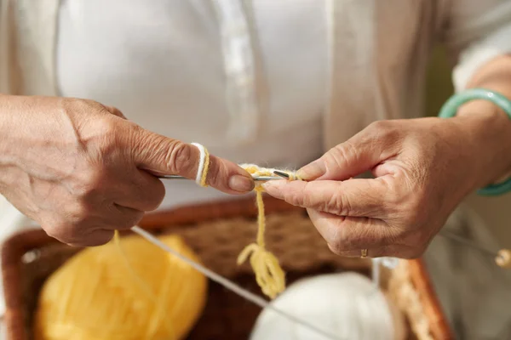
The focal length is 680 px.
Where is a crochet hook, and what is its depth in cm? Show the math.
Position in the image: (255, 178)
Opposite edges: (157, 177), (281, 178)
Apparent size = sqrt((281 - 157)^2 + (178 - 177)^2) = 124 px
Actual size ≈ 6.7 cm
Distance from the camera = focal length * actual size / apparent size = 680 * 6.7 / 124 = 36.7 cm
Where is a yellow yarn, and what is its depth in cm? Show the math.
Position in the image: (258, 249)
Opposite edges: (256, 166), (270, 297)
Apparent size = sqrt((270 - 256)^2 + (297 - 166)^2) = 132 px
Actual size ≈ 8.3 cm
Distance from the camera = focal length * actual size / apparent size = 680 * 8.3 / 132 = 42.8 cm
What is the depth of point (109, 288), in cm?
48.7
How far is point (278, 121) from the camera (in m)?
0.48
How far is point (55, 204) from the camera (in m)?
0.38
